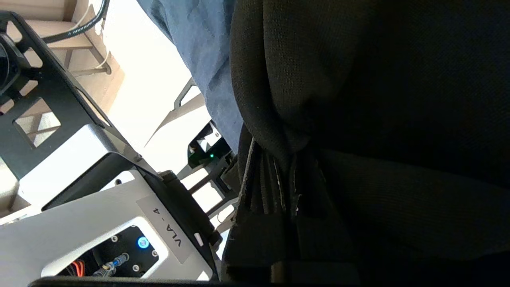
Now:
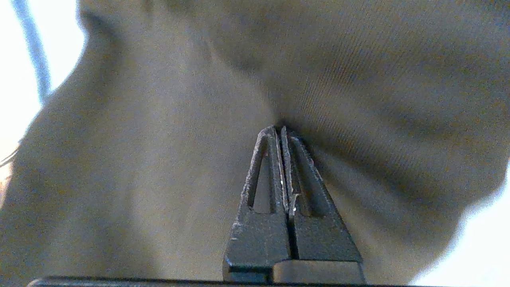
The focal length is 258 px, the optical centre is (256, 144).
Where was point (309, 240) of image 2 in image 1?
on the gripper
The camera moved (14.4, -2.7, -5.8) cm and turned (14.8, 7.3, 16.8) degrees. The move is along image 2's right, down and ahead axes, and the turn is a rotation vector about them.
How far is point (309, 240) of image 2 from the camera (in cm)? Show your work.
In image 1: it moves with the camera, so can't triangulate
Depth by eye ≈ 7.3 cm
